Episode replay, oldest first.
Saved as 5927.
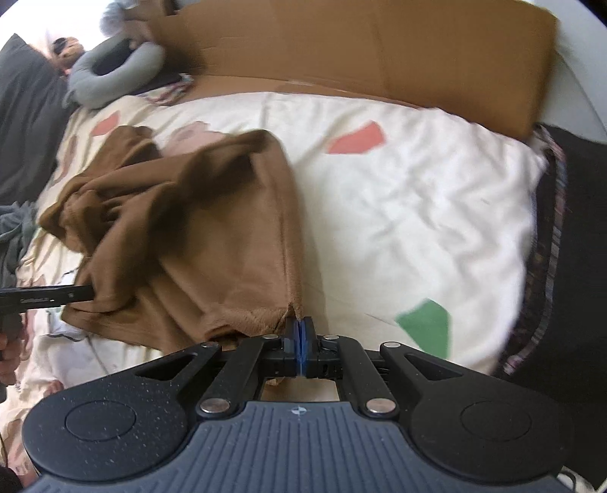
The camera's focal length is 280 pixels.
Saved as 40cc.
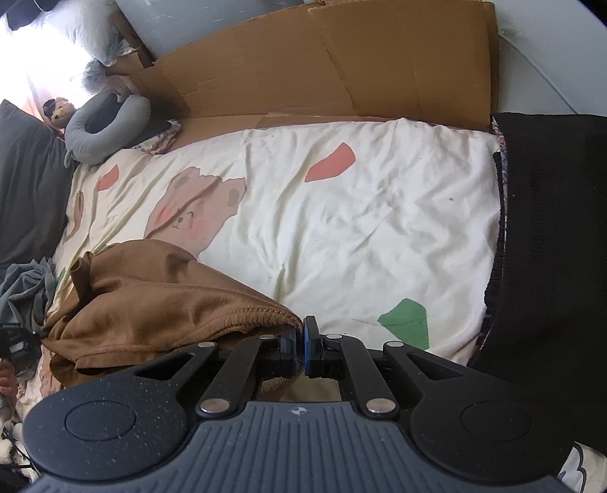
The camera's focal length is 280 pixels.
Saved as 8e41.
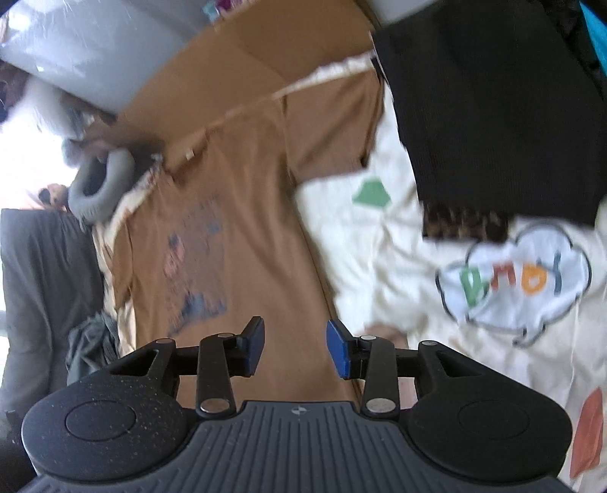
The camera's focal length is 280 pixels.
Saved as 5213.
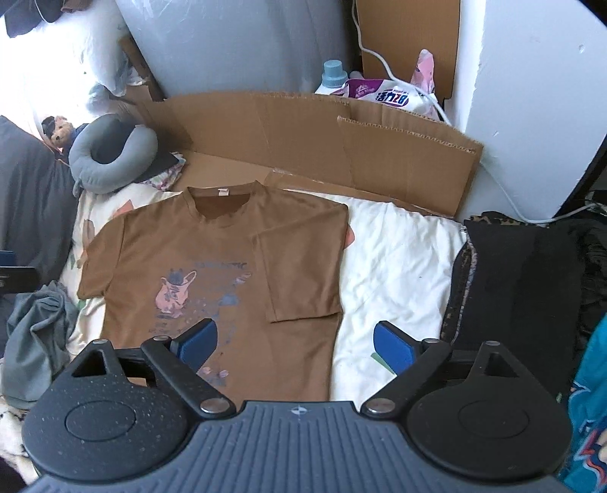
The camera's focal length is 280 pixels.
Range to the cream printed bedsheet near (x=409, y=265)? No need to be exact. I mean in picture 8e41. around 289 millimetres
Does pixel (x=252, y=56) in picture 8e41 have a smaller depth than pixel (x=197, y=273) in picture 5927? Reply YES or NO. NO
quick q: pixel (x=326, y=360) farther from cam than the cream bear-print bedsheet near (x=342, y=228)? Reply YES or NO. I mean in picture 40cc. NO
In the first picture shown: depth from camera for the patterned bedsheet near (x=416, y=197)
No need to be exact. around 270 millimetres
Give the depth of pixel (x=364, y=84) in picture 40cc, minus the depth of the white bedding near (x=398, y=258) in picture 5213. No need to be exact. -133 millimetres
